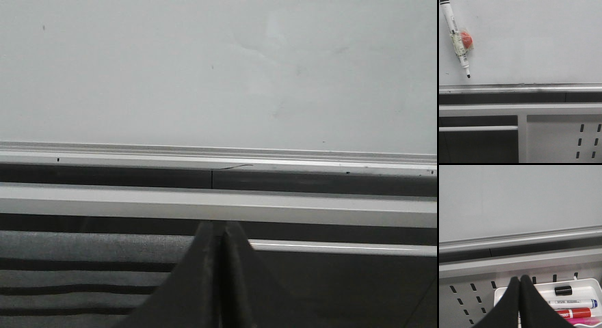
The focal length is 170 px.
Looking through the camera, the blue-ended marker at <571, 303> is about 30.5 cm away.
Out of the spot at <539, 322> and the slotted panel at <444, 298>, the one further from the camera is the slotted panel at <444, 298>.
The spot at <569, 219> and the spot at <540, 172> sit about 8.5 cm from each other.
